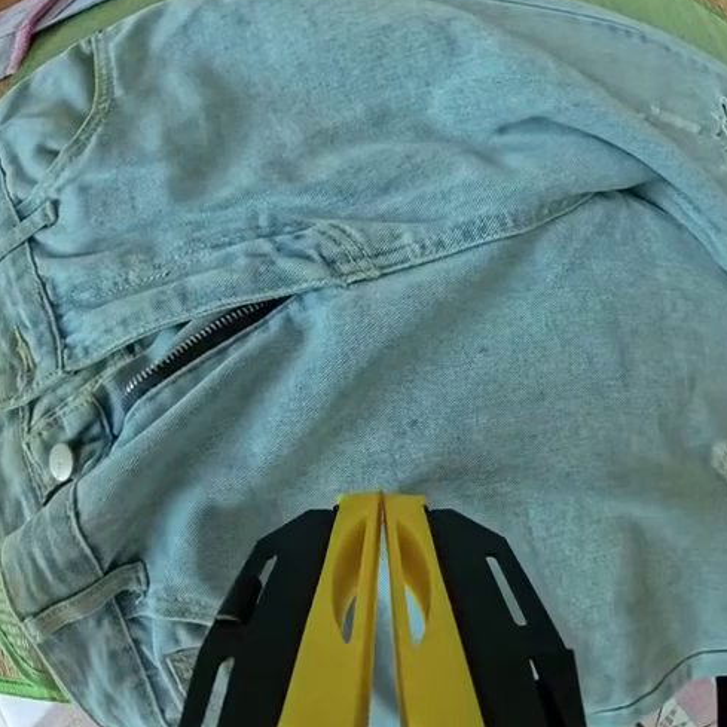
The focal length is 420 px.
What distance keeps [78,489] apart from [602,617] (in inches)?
12.11

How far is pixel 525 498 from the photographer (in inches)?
8.37

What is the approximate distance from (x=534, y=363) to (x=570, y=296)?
4.7 centimetres

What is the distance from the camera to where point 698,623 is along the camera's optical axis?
0.642 feet

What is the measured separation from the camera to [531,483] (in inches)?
8.44

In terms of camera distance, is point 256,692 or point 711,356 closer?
point 256,692

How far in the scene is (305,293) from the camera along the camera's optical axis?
225 mm

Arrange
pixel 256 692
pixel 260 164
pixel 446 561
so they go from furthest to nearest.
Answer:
pixel 260 164 → pixel 446 561 → pixel 256 692

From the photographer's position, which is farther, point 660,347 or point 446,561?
point 660,347

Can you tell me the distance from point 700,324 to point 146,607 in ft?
1.310

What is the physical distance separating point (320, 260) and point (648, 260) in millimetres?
196

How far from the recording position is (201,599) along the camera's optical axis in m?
0.187

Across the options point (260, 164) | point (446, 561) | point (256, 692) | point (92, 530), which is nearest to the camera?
point (256, 692)

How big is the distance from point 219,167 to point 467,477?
8.89 inches

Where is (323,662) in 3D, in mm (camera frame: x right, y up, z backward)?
(-8, -52, -61)

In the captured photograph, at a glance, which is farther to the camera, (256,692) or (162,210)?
(162,210)

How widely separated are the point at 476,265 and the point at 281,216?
0.108 metres

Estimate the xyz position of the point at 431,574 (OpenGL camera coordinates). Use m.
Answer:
(0.015, -0.045, -0.082)

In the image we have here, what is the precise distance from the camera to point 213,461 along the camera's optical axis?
7.95 inches

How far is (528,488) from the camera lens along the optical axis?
21.4 cm

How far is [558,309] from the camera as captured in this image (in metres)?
0.231

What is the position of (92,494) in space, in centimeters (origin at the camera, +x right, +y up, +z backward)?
(-13.3, -5.3, -17.4)

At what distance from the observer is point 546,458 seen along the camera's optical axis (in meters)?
0.217
